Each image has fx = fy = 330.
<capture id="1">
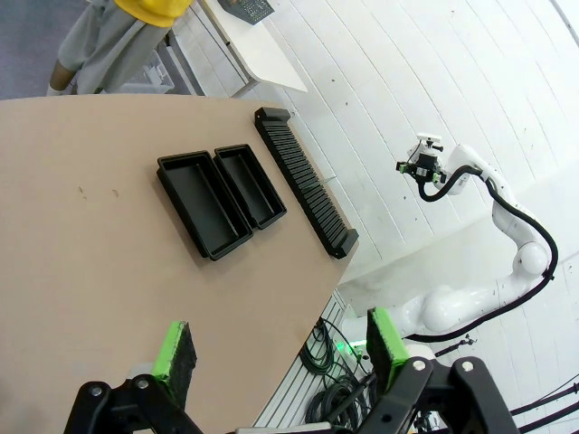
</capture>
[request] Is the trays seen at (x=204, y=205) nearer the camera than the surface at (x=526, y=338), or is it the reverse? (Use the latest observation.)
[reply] The trays seen at (x=204, y=205)
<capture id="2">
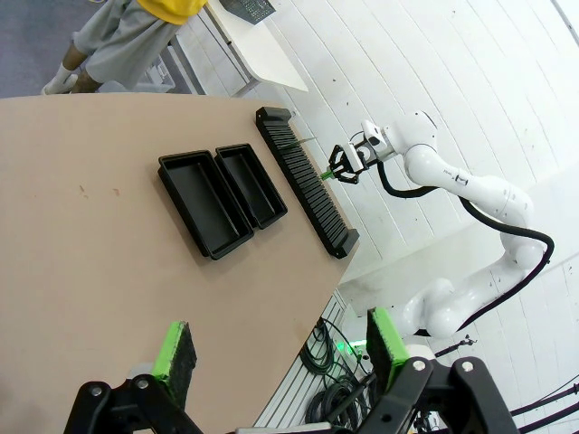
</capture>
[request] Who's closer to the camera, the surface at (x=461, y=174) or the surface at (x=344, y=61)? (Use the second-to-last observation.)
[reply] The surface at (x=461, y=174)
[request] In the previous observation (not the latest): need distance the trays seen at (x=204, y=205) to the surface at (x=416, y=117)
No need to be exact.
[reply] 1.7 m
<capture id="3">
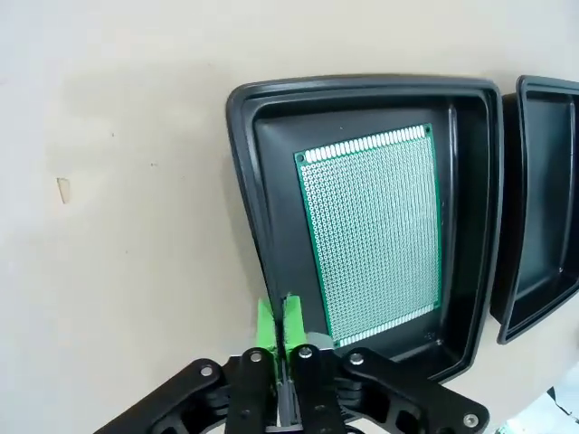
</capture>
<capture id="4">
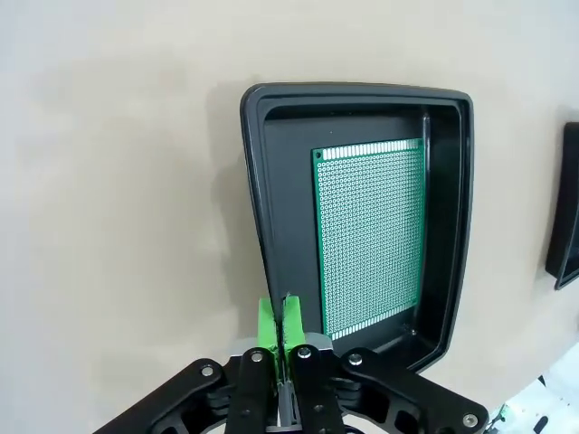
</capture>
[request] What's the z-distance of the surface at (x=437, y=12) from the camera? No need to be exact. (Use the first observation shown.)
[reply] 1.6 m
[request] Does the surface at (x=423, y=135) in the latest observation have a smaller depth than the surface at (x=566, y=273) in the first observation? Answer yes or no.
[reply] Yes
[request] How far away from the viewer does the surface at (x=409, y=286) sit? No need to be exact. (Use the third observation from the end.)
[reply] 2.0 m
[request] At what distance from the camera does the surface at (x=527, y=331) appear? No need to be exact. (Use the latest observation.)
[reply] 0.3 m
